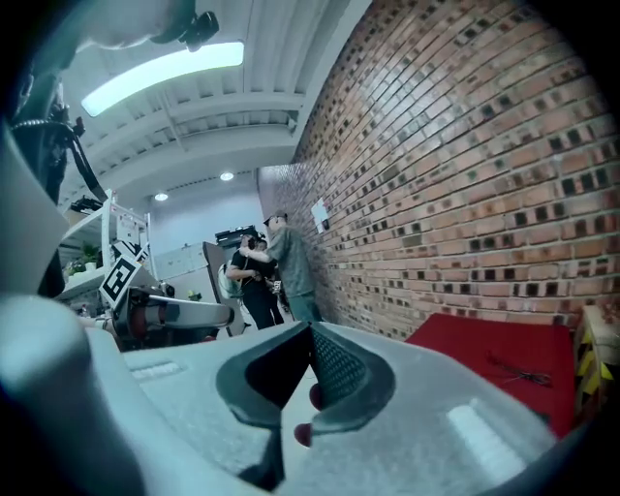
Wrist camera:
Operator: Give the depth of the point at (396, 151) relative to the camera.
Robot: 59.2 cm
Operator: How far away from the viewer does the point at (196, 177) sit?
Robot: 153.9 cm
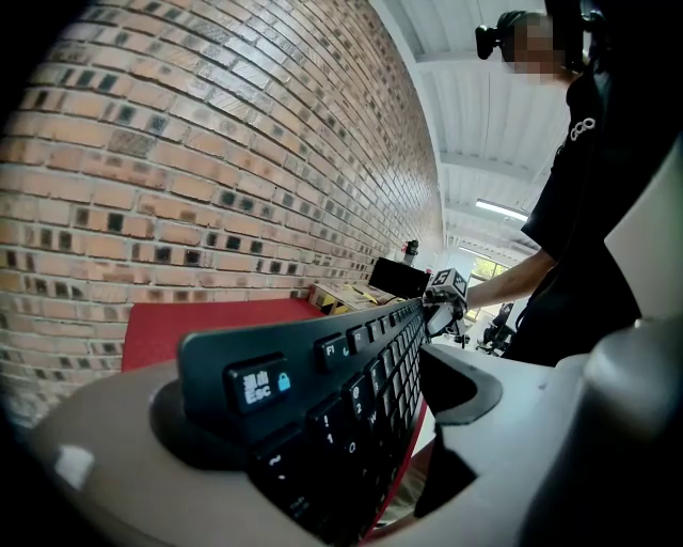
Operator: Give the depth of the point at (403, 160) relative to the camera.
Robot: 104.3 cm
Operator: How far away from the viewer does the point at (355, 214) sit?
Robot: 84.0 cm
